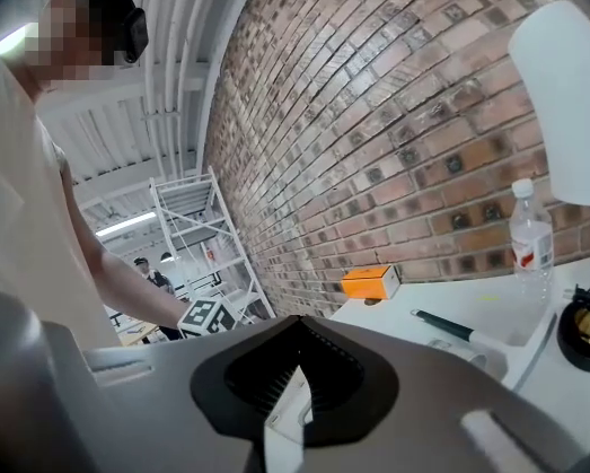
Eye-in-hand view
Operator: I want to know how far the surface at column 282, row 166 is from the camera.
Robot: 753 mm
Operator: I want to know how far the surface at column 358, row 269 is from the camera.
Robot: 572 mm
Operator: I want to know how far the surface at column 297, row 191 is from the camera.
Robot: 732 mm
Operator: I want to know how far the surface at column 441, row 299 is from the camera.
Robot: 315 mm
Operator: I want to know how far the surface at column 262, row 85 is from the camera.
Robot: 650 mm
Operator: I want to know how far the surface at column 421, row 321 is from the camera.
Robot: 293 mm
